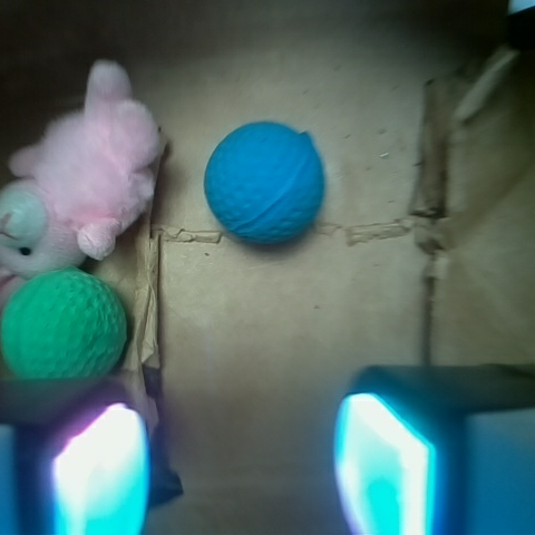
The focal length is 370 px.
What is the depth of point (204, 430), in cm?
14.2
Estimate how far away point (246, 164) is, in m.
0.11
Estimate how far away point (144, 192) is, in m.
0.12
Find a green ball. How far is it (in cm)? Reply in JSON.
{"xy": [64, 323], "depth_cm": 11.2}
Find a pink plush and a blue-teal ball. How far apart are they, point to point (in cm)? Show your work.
Pink plush: pixel (84, 188), depth ≈ 11.8 cm
Blue-teal ball: pixel (264, 181), depth ≈ 10.9 cm
Difference across the image ≈ 5.7 cm
Depth difference = 11.8 − 10.9 = 0.9 cm
Total distance = √(difference across the image² + depth difference²) = √(5.7² + 0.9²) = 5.8 cm
